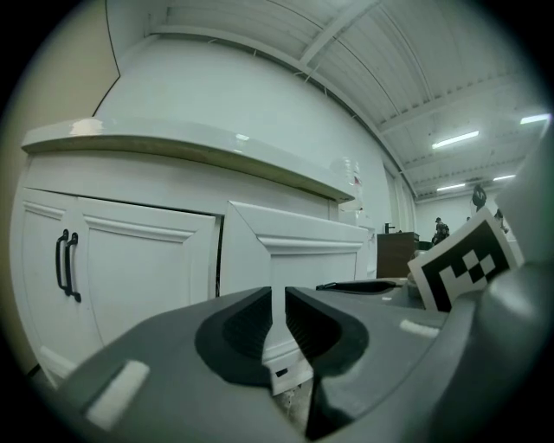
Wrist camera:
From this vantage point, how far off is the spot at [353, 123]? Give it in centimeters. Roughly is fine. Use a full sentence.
Seen from the camera, the spot at [353, 123] lies at a depth of 164 cm.
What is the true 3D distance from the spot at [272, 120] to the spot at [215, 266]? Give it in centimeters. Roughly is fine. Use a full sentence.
Measured point to point, the spot at [272, 120] and the spot at [215, 266] are 109 cm apart.
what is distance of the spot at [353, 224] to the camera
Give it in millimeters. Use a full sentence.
The camera is separated from the spot at [353, 224] by 760 mm.
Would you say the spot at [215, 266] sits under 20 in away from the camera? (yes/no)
Yes.
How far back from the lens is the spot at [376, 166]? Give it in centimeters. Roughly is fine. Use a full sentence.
In camera coordinates, the spot at [376, 166] has a depth of 182 cm.
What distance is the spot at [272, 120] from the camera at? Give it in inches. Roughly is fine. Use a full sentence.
The spot at [272, 120] is at a depth of 34 in.
